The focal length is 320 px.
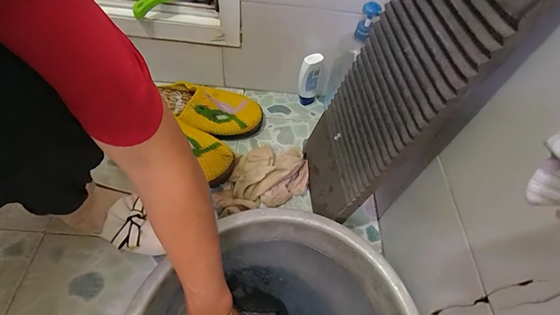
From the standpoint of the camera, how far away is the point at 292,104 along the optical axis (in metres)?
0.76

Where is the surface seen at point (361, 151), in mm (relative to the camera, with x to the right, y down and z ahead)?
(114, -8, 449)

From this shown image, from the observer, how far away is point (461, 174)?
1.212 ft

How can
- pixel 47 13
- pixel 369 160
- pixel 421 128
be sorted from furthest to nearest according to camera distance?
1. pixel 369 160
2. pixel 421 128
3. pixel 47 13

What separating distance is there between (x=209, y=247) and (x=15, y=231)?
41.3 centimetres

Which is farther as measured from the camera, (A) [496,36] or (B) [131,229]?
(B) [131,229]

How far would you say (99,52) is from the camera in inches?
9.09

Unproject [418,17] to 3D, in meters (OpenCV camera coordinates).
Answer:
(0.153, -0.153, 0.353)

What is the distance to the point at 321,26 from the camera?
66.1 centimetres

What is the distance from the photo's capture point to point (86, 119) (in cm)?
23.6

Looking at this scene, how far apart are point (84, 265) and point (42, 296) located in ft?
0.22

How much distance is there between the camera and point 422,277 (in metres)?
0.43

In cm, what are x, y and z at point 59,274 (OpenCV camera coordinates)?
(-34.6, 18.3, 50.5)

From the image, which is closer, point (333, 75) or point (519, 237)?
point (519, 237)

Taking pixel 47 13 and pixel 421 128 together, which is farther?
pixel 421 128

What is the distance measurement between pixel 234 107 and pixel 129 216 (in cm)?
30.4

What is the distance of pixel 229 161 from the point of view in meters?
0.60

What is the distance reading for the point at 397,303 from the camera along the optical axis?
1.359 ft

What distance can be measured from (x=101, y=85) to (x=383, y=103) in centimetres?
31.3

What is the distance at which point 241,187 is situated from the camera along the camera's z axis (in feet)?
1.95

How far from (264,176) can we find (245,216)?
0.15 meters

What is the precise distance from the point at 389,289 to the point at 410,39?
312mm

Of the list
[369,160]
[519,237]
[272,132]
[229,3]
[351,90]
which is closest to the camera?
[519,237]
